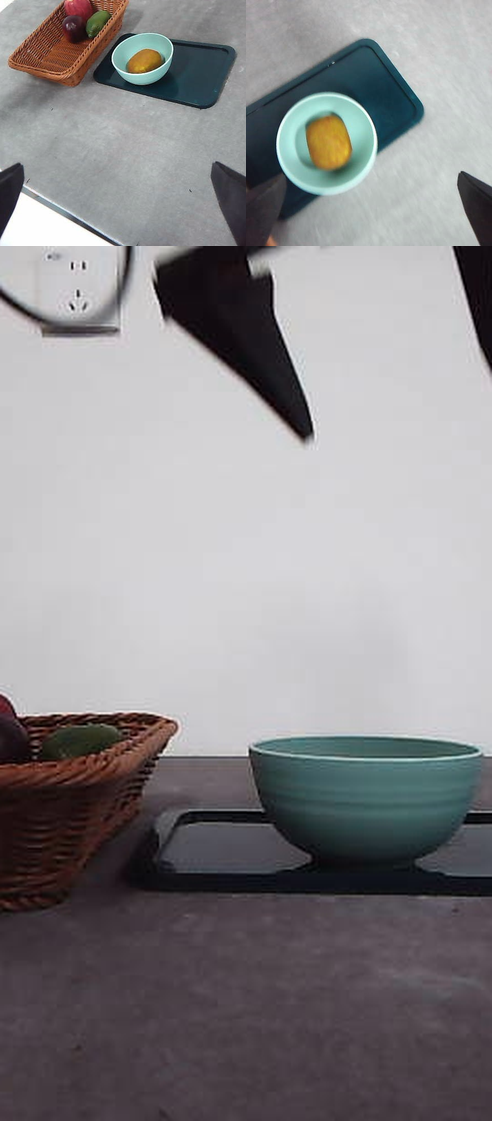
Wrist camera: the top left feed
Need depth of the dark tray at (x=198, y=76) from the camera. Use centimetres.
It's about 49.5 cm away.
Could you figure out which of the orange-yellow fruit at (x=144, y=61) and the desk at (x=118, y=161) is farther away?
My answer is the orange-yellow fruit.
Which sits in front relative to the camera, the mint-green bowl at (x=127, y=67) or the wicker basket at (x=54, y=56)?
The mint-green bowl is nearer the lens.
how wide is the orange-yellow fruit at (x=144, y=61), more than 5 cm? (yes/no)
Yes.
